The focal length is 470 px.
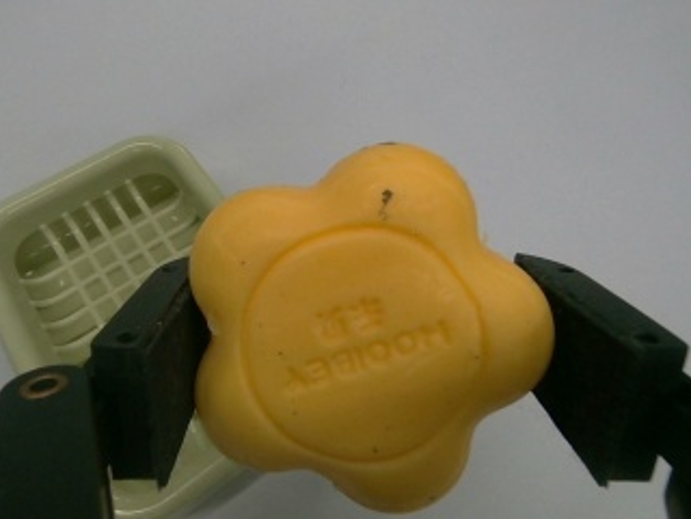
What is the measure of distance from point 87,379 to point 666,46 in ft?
1.083

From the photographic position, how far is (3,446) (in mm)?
52

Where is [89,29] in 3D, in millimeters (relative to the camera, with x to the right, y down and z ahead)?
(-134, -120, 234)

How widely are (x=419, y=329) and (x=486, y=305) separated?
0.036 ft

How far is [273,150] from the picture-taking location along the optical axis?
0.216 m

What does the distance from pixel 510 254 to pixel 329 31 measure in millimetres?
151

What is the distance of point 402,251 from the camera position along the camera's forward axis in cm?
6.8

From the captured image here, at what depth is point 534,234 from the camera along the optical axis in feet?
0.703

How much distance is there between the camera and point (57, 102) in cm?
21.3

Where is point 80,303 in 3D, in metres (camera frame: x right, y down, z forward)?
(-0.095, 0.016, 0.161)

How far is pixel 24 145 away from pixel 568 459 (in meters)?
0.261

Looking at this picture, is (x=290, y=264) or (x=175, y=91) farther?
(x=175, y=91)

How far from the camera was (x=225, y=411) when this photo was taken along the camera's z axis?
0.071 metres

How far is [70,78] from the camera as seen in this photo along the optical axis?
220mm

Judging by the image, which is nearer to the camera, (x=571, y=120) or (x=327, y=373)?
(x=327, y=373)

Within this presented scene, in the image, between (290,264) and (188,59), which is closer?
(290,264)

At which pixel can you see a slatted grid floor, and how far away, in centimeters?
(85, 254), 17.0 centimeters

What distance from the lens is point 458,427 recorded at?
73 millimetres
